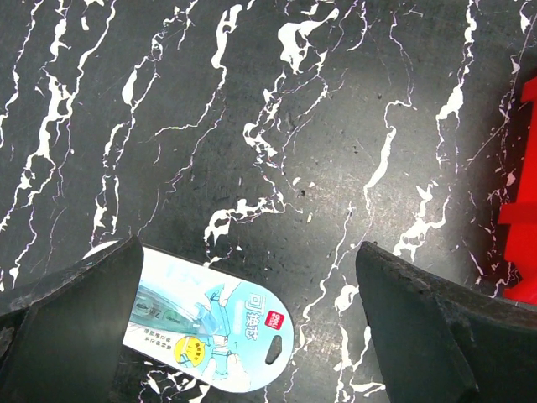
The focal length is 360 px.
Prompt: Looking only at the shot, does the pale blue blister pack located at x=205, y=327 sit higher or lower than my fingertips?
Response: lower

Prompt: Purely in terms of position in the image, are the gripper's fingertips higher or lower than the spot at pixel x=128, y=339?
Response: higher

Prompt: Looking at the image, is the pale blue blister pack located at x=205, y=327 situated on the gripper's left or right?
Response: left

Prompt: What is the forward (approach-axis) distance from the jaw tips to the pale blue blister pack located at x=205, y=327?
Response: 1.6 cm

